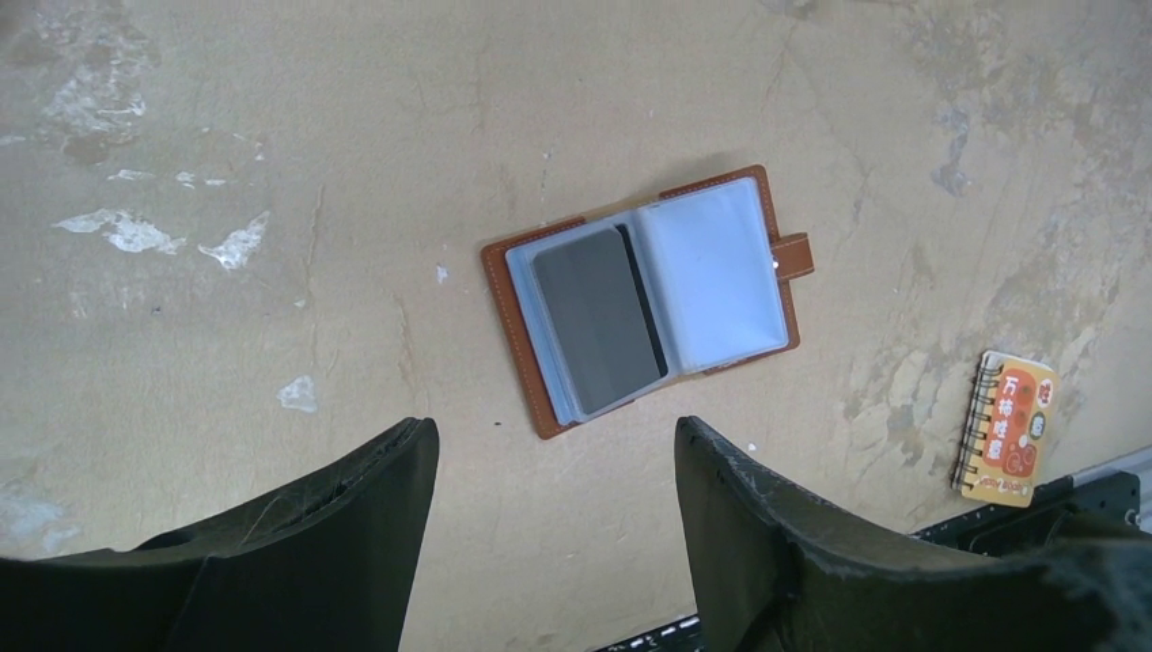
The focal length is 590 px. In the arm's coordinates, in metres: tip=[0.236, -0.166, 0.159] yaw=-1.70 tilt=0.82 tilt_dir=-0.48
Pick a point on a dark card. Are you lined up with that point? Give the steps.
Dark card: pixel (598, 319)
Going straight down, the gripper lands at: (463, 360)
Gap right in the image ~ 0.066 m
Gap up in the image ~ 0.020 m
Image right, in the arm's axes = (cos(yaw), sin(yaw)) = (cos(-1.70), sin(-1.70)) = (-0.129, -0.992)
Image up, in the arm's axes = (-sin(yaw), cos(yaw)) = (0.992, -0.129)
Move = gap right * image right + gap up * image up = 0.066 * (-0.129, -0.992) + 0.020 * (0.992, -0.129) = (0.011, -0.068) m
Target = tip + move = (0.236, -0.166) + (0.011, -0.068) = (0.247, -0.234) m
Distance to move = sqrt(0.011**2 + (-0.068)**2) = 0.069 m
Lined up (within 0.02 m)? 0.069 >= 0.02, so no
